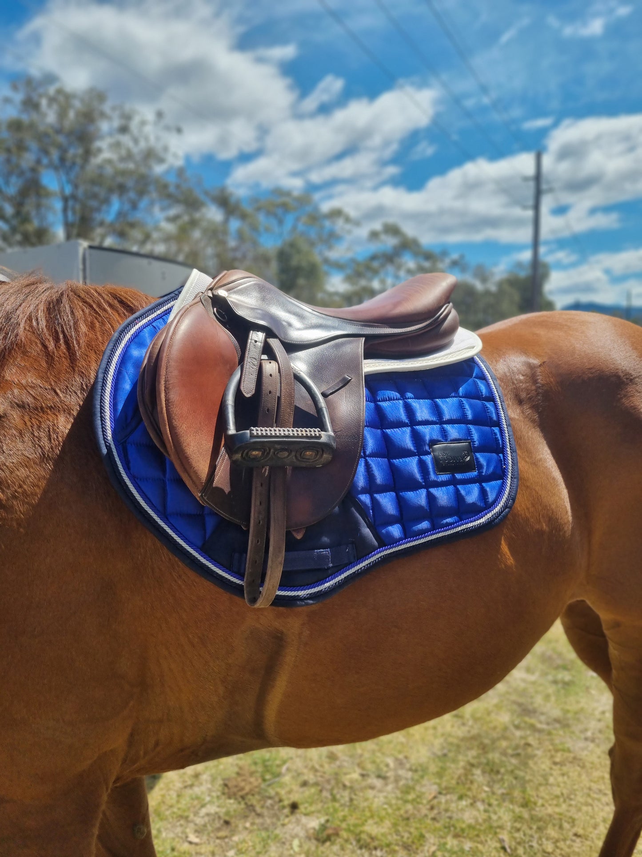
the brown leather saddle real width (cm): 48.0
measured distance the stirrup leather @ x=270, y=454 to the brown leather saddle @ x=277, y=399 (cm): 9.2
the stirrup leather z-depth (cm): 97.1
